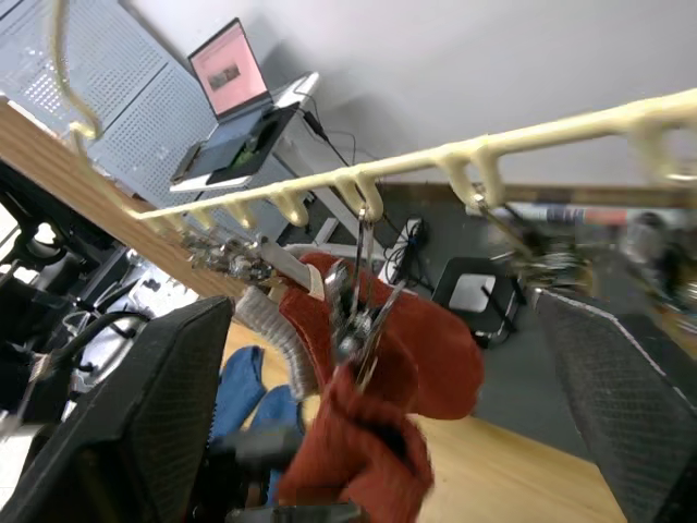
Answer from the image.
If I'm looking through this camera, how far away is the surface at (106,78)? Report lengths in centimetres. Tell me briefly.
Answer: Relative to the camera, the surface at (106,78) sits at a depth of 140.4 centimetres.
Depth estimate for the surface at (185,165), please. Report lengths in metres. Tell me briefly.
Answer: The surface at (185,165) sits 1.410 metres from the camera.
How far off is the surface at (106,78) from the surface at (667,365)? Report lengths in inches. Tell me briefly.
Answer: The distance separating the surface at (667,365) and the surface at (106,78) is roughly 67.1 inches.
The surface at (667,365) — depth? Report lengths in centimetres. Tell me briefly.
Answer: The distance from the camera to the surface at (667,365) is 6.5 centimetres.
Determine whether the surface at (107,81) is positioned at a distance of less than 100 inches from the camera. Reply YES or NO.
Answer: YES
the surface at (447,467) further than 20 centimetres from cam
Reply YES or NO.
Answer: YES
